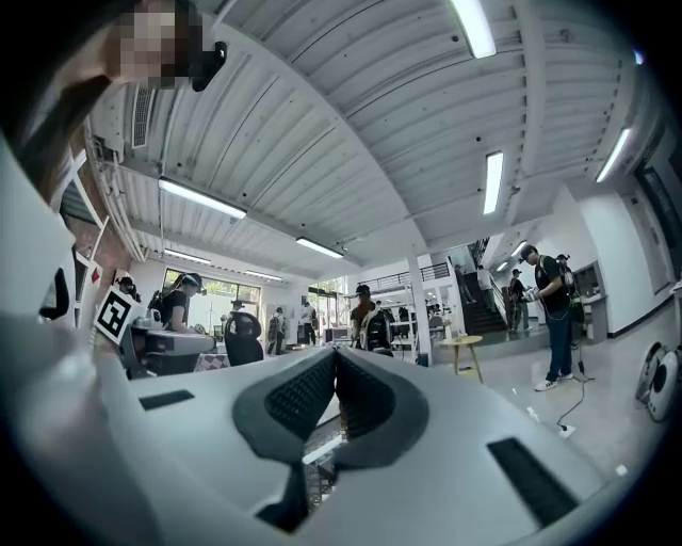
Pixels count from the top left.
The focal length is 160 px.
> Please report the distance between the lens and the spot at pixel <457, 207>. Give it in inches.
94
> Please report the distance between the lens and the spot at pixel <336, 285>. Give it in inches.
201
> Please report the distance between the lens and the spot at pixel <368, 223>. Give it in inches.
115
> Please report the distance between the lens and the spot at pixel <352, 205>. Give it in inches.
97
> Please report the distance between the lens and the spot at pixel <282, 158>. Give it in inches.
63
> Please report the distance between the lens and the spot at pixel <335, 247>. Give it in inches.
147
